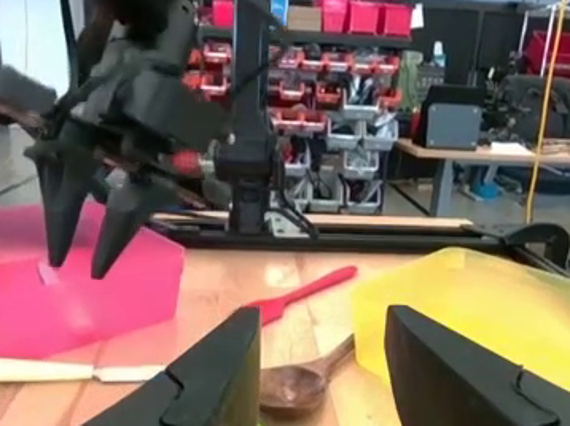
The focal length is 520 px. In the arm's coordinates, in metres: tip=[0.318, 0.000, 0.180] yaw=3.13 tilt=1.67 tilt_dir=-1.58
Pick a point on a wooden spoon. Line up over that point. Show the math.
Wooden spoon: pixel (301, 382)
Going straight down, the gripper lands: below the image
Offset right in the image ≈ 0.017 m
Offset up in the image ≈ 0.246 m
Image right, in the arm's axes = (cos(yaw), sin(yaw)) = (cos(3.13), sin(3.13)) = (-1.000, 0.012)
Image up, in the arm's axes = (-sin(yaw), cos(yaw)) = (-0.012, -1.000)
Move = offset right · image right + offset up · image up = 0.017 · (-1.000, 0.012) + 0.246 · (-0.012, -1.000) = (-0.020, -0.246) m
Target = tip + move = (0.318, 0.000) + (-0.020, -0.246) = (0.298, -0.246) m
Length of the move = √((-0.020)² + (-0.246)²) = 0.247 m
Lined up before moving (within 0.02 m)? 0.247 ≥ 0.02, so no
